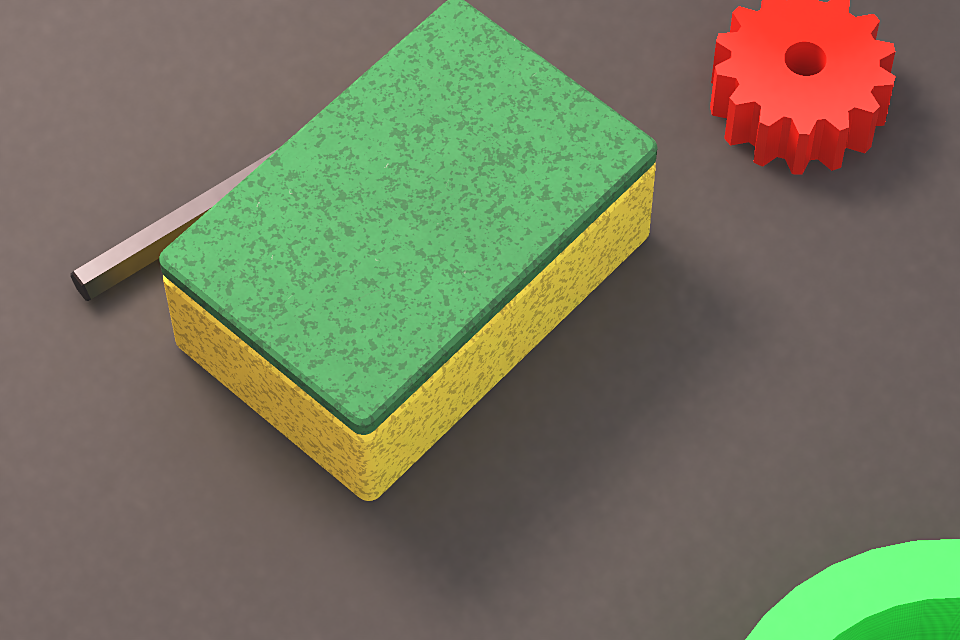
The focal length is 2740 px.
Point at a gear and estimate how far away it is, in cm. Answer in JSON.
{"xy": [802, 81], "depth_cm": 61.5}
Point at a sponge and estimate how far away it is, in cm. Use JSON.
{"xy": [410, 245], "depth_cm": 56.9}
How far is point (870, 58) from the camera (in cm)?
61.8
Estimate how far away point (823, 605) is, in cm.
54.2
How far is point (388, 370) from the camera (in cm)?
55.4
